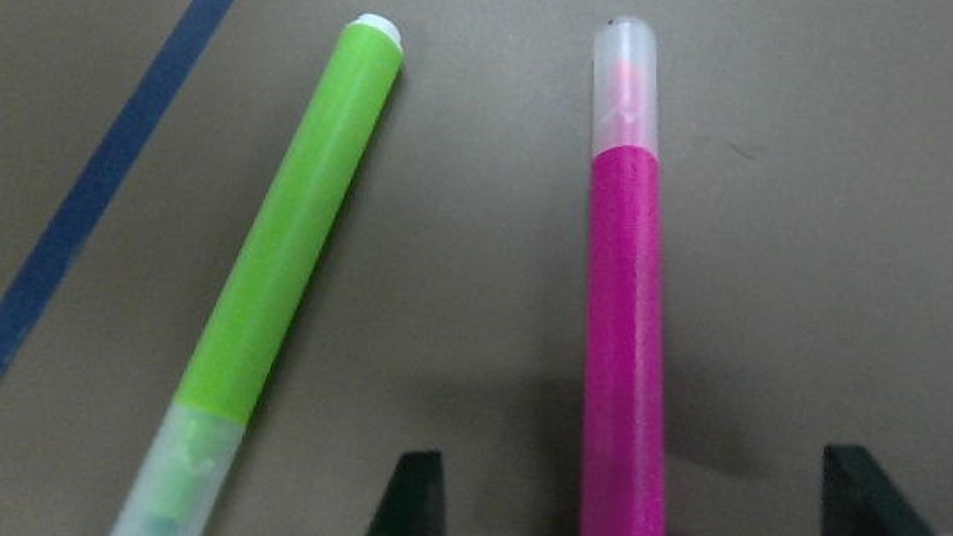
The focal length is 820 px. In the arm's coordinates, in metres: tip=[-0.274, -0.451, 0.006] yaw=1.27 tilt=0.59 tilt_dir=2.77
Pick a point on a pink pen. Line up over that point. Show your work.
Pink pen: at (623, 432)
Going straight down, the gripper lands at: (629, 485)
Offset right in the image ≈ -0.002 m
Offset up in the image ≈ 0.009 m
Image right, in the arm's axes = (cos(yaw), sin(yaw)) = (cos(1.27), sin(1.27)) = (0.296, 0.955)
Image up, in the arm's axes = (-sin(yaw), cos(yaw)) = (-0.955, 0.296)
Move = offset right * image right + offset up * image up = -0.002 * (0.296, 0.955) + 0.009 * (-0.955, 0.296) = (-0.009, 0.001) m
Target = tip + move = (-0.274, -0.451) + (-0.009, 0.001) = (-0.283, -0.450) m
Length of the move = sqrt((-0.009)^2 + 0.001^2) = 0.009 m
Lined up already (within 0.02 m)? 0.009 < 0.02, so yes
